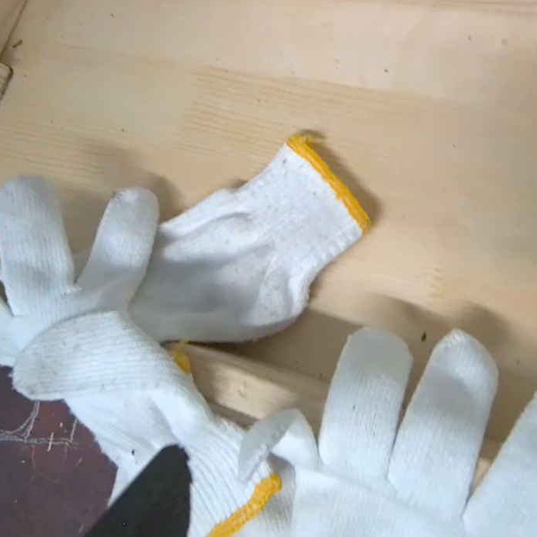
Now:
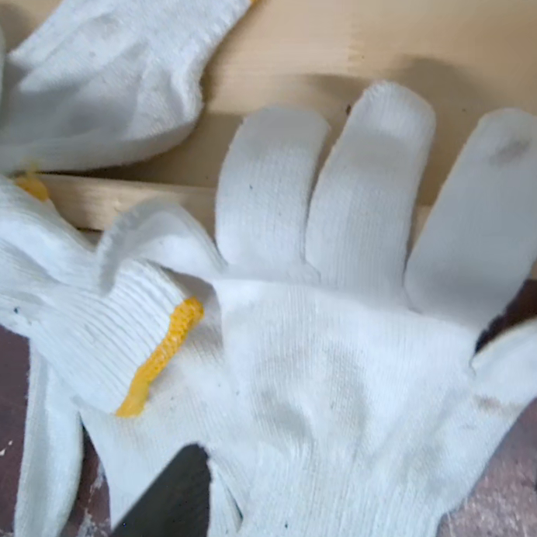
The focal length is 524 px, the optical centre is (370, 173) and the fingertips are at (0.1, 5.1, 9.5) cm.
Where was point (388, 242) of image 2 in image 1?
[455, 481]
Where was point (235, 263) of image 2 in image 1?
[329, 465]
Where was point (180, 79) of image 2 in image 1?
[296, 283]
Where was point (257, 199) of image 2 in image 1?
[357, 417]
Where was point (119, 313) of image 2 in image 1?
[213, 472]
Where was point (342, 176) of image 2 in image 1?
[425, 415]
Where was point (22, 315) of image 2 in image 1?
[134, 455]
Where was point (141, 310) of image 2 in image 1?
[232, 475]
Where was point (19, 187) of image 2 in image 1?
[173, 361]
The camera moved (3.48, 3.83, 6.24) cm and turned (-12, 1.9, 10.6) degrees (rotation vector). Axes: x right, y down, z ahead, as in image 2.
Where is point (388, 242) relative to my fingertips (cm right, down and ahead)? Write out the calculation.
In image 1: (455, 481)
Lens distortion: small, but non-square pixels can throw off triangulation
Depth by eye: about 14.9 cm
Right of the camera: about 0.5 cm
Down from the camera: about 1.8 cm
Offset = (right, down, depth) - fingertips = (0.5, 1.8, 14.9) - (0.1, 5.1, 9.5) = (0.4, -3.3, 5.4) cm
Would closing now pinch that exact spot? no
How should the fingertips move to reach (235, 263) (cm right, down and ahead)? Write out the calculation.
In image 1: (329, 465)
Lens distortion: small
Without the rotation = (329, 465) rotated by (12, -1.9, -10.6) degrees = (356, 339)
Disparity in x = 356 - 235 = 121 px
Pixels from centre = 356 - 370 = -14 px
Depth = (focal length * move right - pixels from centre * move ahead) / disparity = (524 * 3.48 - (-14) * 6.24) / 121 = (1823.52 - (-87.36)) / 121 = 1910.88 / 121 = 15.8 cm
Right of the camera: about -4.1 cm
Down from the camera: about 2.5 cm
Offset = (right, down, depth) - fingertips = (-4.1, 2.5, 15.8) - (0.1, 5.1, 9.5) = (-4.2, -2.6, 6.3) cm
Would closing now pinch that exact spot? no
